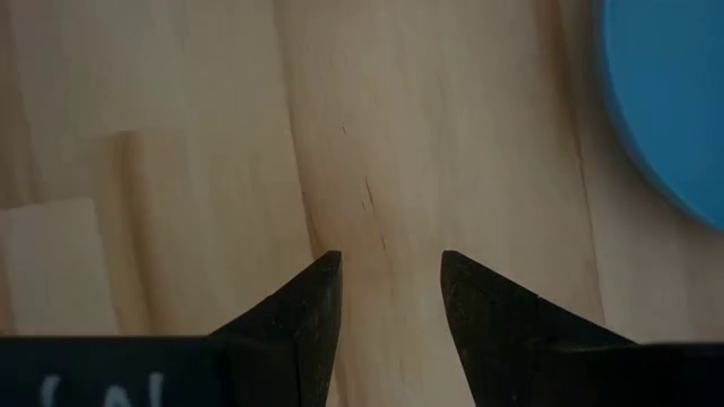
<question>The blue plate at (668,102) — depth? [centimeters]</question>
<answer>17 centimeters</answer>
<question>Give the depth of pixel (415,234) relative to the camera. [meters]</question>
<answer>0.17 meters</answer>
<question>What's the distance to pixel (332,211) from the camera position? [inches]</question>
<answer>7 inches</answer>
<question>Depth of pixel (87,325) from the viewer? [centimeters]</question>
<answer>16 centimeters</answer>
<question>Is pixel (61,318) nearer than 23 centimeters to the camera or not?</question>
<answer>yes</answer>
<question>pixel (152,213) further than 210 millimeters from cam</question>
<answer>no</answer>
